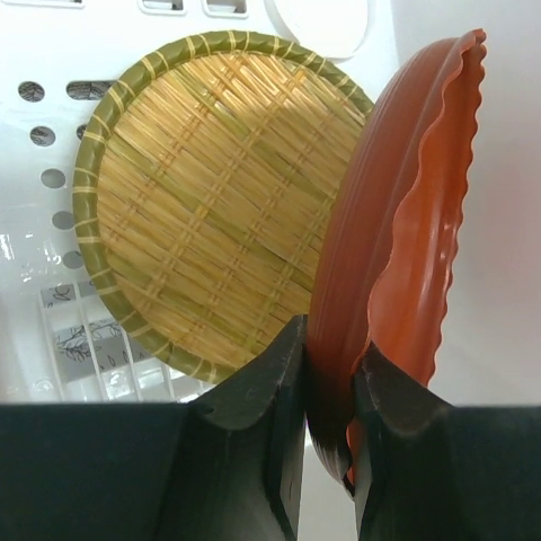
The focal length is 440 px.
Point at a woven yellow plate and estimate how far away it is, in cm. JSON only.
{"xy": [215, 152], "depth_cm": 21.8}
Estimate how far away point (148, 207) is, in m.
0.201
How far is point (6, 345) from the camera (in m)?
0.189
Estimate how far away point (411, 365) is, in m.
0.173
